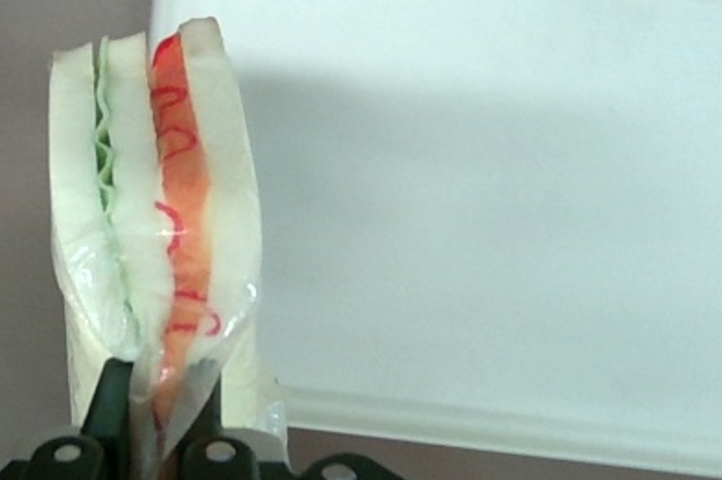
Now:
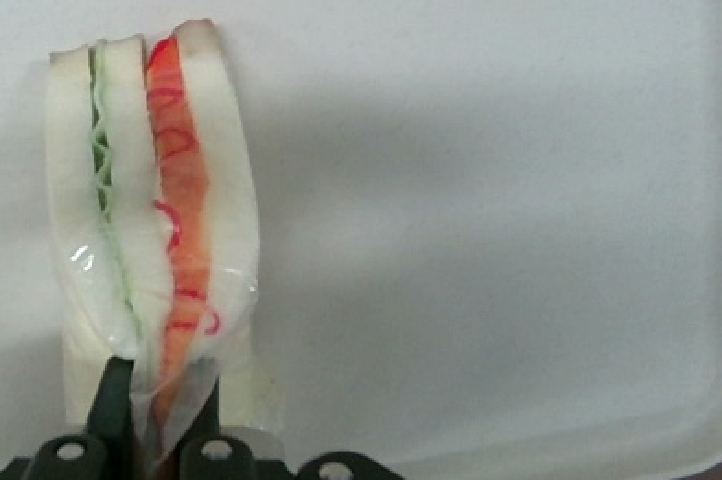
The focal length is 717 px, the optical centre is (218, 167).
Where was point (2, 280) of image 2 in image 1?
[400, 256]
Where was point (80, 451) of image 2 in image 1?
on the gripper
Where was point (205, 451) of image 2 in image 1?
on the gripper
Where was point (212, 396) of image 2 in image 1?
on the gripper
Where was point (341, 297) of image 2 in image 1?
[573, 322]
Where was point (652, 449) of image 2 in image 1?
[706, 462]
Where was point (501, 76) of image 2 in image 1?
[713, 233]
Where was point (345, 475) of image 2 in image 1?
on the gripper
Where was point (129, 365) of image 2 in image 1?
on the gripper
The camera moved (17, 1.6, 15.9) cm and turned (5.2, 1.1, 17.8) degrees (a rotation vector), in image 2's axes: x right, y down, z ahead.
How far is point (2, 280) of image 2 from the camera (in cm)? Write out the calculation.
Same point in image 1: (400, 256)
Lens distortion: small
With the camera's turn undone = (400, 256) rotated by (-5.2, -1.1, -17.8) degrees = (416, 263)
Disparity in x = 416 - 2 = 414 px
Pixels from centre = 416 - 218 = 198 px
Depth = (focal length · move right - pixels from centre · move ahead) / disparity = (717 · 17 - 198 · 15.9) / 414 = (12189 - 3148.2) / 414 = 9040.8 / 414 = 21.8 cm
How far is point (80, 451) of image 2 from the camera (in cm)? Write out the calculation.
Same point in image 1: it moves with the camera, so can't triangulate
Depth ≈ 11.7 cm
